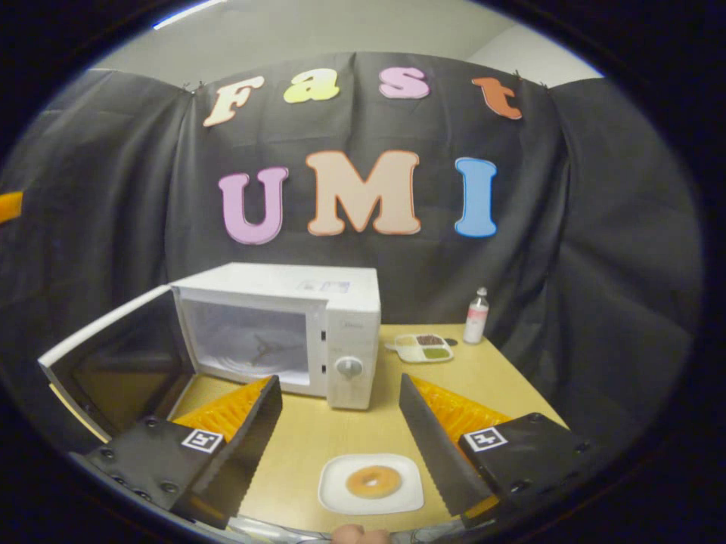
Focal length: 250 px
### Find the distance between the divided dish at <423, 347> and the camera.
64.3 centimetres

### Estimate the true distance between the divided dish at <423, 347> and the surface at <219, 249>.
78.8 centimetres

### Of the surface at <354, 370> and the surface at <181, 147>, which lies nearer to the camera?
the surface at <354, 370>

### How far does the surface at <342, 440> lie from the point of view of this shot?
31.6 centimetres

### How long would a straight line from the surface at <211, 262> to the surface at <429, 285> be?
80.3 centimetres

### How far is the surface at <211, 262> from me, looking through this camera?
78.7 centimetres

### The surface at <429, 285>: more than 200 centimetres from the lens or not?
no

